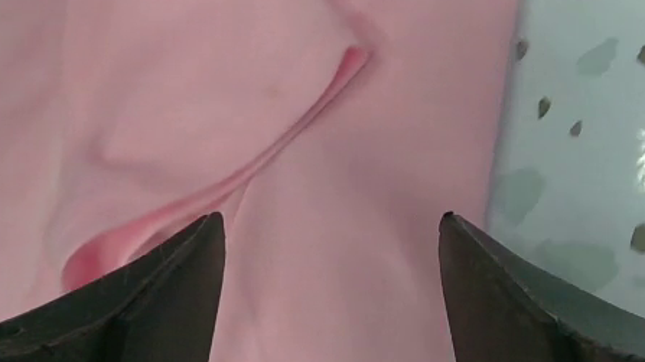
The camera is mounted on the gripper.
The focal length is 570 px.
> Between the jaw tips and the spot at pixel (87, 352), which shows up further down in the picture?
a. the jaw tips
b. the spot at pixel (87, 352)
b
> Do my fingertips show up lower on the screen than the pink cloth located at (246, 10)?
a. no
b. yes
b
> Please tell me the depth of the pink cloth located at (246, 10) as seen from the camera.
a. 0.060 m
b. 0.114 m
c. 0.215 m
c
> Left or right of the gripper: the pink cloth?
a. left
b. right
a
